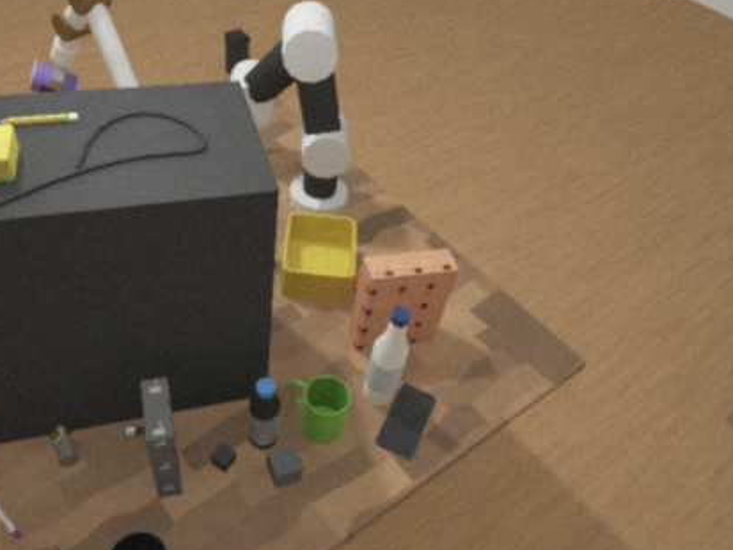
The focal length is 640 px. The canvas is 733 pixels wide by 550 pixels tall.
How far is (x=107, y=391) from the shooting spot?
3.304 feet

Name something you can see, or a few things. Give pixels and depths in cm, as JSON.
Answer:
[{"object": "bottle", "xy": [263, 416], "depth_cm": 101.0}, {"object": "phone", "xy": [405, 421], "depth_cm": 116.6}, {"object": "mug", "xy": [323, 400], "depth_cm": 115.1}]

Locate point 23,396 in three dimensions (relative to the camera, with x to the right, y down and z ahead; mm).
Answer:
(-536, 189, 950)

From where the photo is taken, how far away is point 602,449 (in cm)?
200.7

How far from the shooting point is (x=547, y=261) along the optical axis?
2.575m

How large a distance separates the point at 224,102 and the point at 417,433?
2.146ft

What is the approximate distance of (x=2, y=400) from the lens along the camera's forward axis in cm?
94.0

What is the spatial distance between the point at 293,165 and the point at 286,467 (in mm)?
870

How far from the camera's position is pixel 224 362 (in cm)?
105.3

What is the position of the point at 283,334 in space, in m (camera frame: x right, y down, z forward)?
(-0.169, 0.120, 1.272)

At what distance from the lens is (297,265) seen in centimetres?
140.8

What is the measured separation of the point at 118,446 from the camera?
41.33 inches

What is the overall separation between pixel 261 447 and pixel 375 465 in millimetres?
201

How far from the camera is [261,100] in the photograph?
1458mm

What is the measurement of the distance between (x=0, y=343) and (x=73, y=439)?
9.83 inches
